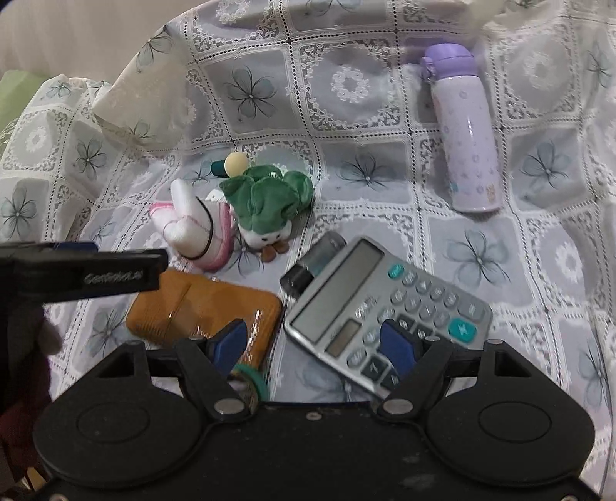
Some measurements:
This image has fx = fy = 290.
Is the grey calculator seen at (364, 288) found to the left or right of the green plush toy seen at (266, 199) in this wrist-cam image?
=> Right.
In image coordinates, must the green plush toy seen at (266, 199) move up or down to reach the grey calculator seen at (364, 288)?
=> Down.
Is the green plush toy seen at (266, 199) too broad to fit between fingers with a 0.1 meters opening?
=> Nope.
